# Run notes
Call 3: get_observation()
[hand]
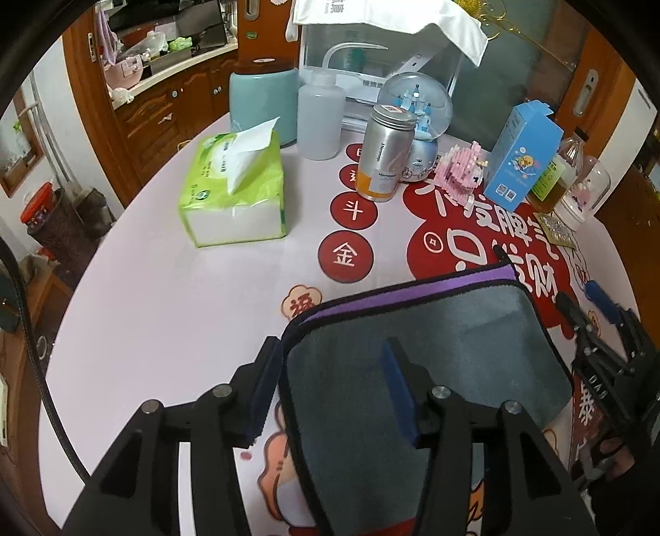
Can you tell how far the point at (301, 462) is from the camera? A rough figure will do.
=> Somewhere near 6 inches.
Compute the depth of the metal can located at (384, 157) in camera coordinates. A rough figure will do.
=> Maybe 10 inches.
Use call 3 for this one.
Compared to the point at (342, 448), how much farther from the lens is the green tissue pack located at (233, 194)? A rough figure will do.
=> Around 2 inches, I think.
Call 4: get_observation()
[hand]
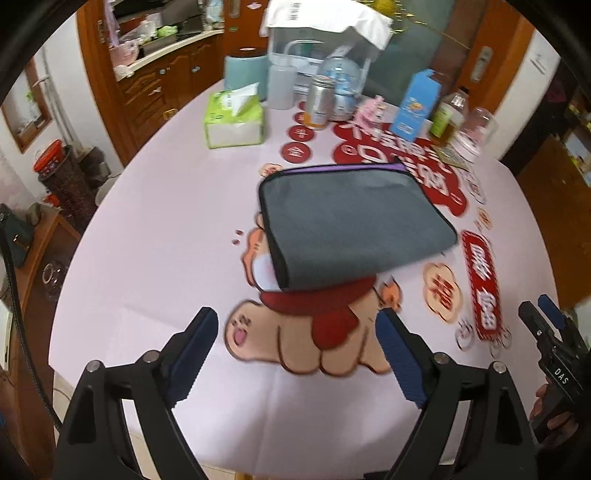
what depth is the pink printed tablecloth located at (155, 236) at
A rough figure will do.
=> 11 inches, roughly.
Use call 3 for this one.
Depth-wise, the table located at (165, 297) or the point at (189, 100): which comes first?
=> The table located at (165, 297) sits closer.
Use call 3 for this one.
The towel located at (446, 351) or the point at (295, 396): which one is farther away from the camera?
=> The towel located at (446, 351), I'd say.
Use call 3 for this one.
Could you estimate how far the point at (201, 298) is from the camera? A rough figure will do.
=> Somewhere near 8 inches.
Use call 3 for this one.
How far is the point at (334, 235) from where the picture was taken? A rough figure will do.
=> The point at (334, 235) sits about 11 inches away.
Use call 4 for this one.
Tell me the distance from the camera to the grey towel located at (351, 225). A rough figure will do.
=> About 12 inches from the camera.
